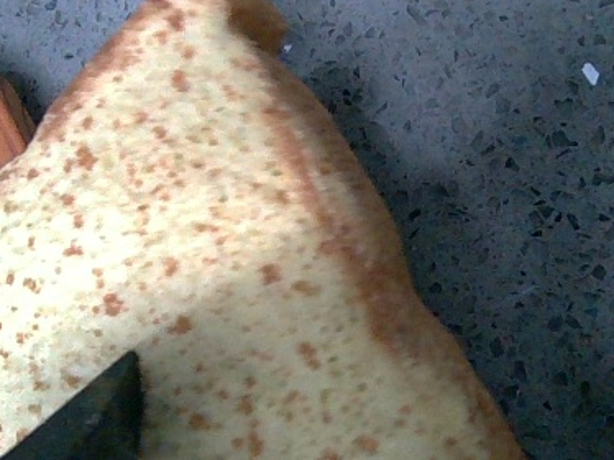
The real-world distance between pixel (x=486, y=447) and pixel (x=233, y=285) is approximately 38 millimetres.
Straight-line distance, pixel (x=544, y=362) to pixel (x=191, y=319): 57 millimetres.
Of pixel (x=79, y=360) and pixel (x=486, y=447), the one farther from the camera is pixel (x=79, y=360).
From where the picture was taken, pixel (x=233, y=285) is about 89 millimetres away.
Relative to the camera, pixel (x=100, y=160) sits at a depth of 98 millimetres.
Pixel (x=544, y=362) lies at roughly 106 millimetres from the camera.
Pixel (x=145, y=130) appears at a camera distance of 95 millimetres.
Pixel (x=191, y=319) sits 91 millimetres from the camera.
